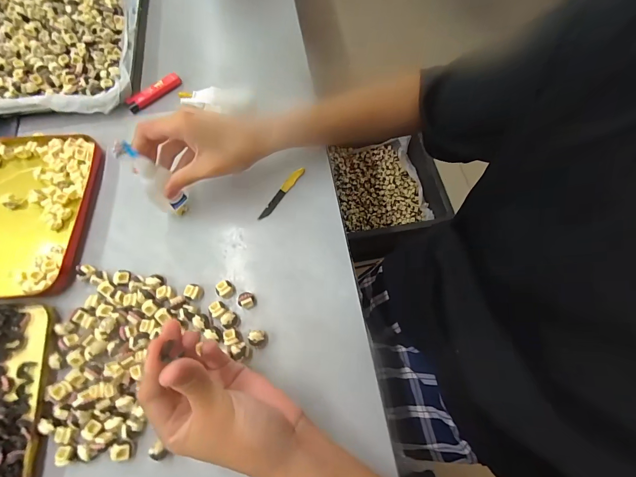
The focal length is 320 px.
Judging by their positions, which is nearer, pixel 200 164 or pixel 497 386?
pixel 200 164

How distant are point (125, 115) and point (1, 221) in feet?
0.626

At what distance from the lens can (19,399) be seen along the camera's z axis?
0.289 meters

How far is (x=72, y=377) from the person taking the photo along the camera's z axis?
0.293 m

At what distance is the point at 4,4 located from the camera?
1.551ft

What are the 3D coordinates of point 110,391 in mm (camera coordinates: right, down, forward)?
(-186, 138, 288)

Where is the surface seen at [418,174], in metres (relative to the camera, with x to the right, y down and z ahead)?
(0.332, -0.212, 1.065)

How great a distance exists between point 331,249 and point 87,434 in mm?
274

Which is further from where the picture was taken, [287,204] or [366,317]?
[366,317]

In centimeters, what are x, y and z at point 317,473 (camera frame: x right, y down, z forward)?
(0.0, 15.8, 21.6)

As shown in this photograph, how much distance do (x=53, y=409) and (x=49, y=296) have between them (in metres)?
0.112

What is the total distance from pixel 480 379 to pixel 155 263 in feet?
1.257

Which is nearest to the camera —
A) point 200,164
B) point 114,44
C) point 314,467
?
point 314,467

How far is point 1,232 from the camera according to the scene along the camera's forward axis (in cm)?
38.0

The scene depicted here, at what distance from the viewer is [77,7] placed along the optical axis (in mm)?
465

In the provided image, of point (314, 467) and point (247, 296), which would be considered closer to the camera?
point (314, 467)

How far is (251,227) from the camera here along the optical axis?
0.360m

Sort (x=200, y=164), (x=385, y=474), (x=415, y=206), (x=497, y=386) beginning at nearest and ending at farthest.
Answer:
(x=385, y=474) < (x=200, y=164) < (x=497, y=386) < (x=415, y=206)

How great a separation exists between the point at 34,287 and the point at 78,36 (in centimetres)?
34.8

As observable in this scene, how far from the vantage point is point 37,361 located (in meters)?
0.304

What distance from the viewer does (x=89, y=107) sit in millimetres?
402

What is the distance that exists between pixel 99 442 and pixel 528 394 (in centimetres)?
40.7

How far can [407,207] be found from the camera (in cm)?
103.8
